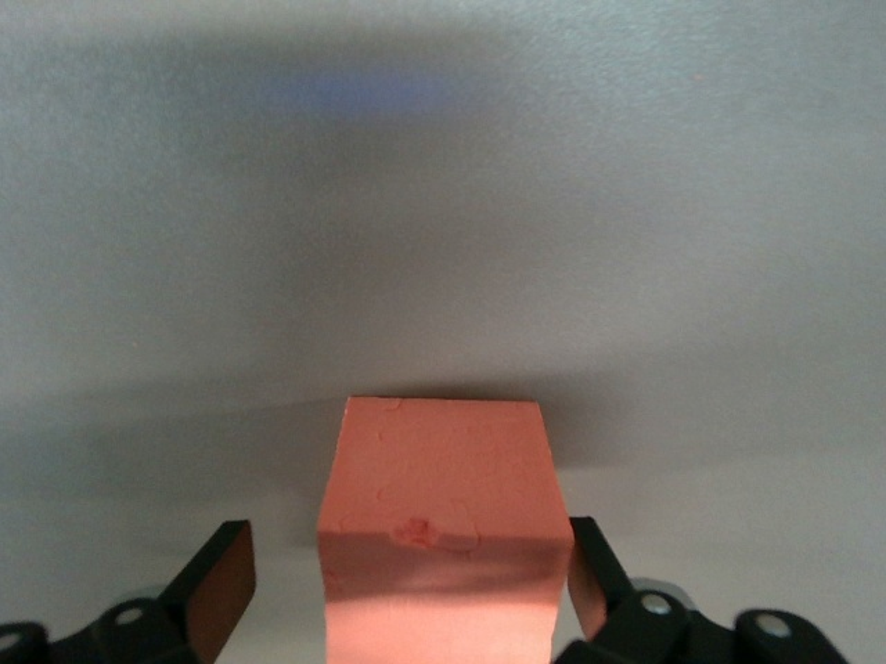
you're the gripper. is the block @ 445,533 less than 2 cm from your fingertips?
No

